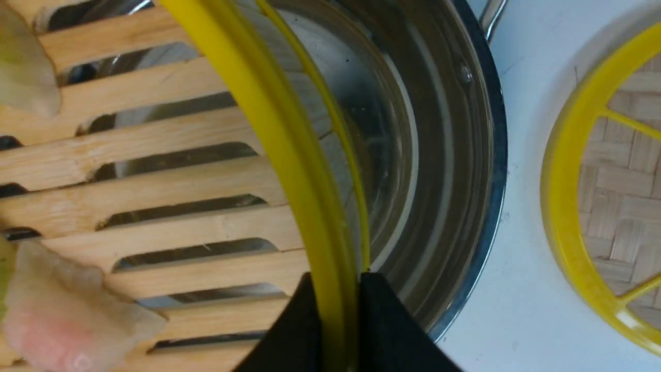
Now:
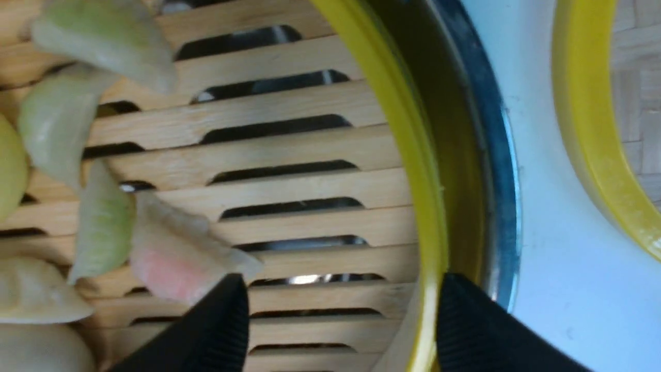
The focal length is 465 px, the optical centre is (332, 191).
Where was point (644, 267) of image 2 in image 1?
[576, 306]
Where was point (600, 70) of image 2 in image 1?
[574, 160]
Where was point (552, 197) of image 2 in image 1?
[524, 238]
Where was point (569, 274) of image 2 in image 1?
[523, 296]
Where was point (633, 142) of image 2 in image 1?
[585, 212]
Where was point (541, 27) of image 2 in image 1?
[543, 124]
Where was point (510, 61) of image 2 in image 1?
[518, 139]
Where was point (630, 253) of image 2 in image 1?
[569, 293]
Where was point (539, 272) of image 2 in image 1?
[503, 288]
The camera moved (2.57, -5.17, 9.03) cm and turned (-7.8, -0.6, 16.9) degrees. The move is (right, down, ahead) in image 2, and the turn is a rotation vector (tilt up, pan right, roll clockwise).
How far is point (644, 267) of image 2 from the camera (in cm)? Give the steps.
Same point in image 1: (576, 306)
Lens distortion: small
Corrected for the turn = (576, 306) rotated by (7.8, 0.6, -16.9) degrees = (592, 167)
Shift in y = 167 - 267 = -100 px
Pixels from centre = 167 - 191 = -24 px
Depth = (focal length · move down - pixels from centre · move ahead) / shift = (465 · (-5.17) - (-24) · 9.03) / (-100) = (-2404.05 - (-216.72)) / (-100) = -2187.33 / (-100) = 21.9 cm
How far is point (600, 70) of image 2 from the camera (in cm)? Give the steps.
Same point in image 1: (574, 160)
Lens distortion: small
Corrected for the turn = (574, 160) rotated by (7.8, 0.6, -16.9) degrees = (558, 23)
Shift in y = 23 - 70 = -47 px
Pixels from centre = 23 - 191 = -168 px
Depth = (focal length · move down - pixels from centre · move ahead) / shift = (465 · (-5.17) - (-168) · 9.03) / (-47) = (-2404.05 - (-1517.04)) / (-47) = -887.01 / (-47) = 18.9 cm
